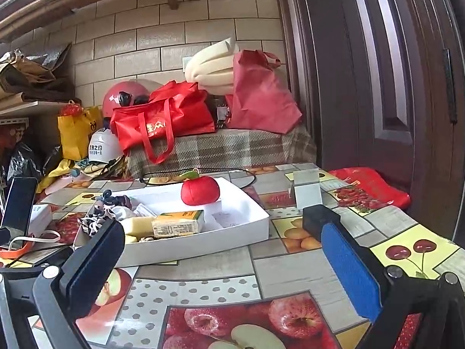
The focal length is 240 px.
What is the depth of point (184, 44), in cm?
115.3
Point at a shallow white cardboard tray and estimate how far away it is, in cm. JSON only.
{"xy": [235, 206], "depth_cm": 48.2}
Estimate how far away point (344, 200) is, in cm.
44.6
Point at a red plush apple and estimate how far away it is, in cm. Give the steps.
Pixel: (199, 191)
Edges: (181, 196), (218, 186)
Span in the image = √((218 - 181)² + (196 - 186)²) = 38 px
Real span ≈ 6.6 cm
Distance = focal length · real span / span in the image = 240 · 6.6 / 38 = 41.7 cm
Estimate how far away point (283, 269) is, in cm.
27.2
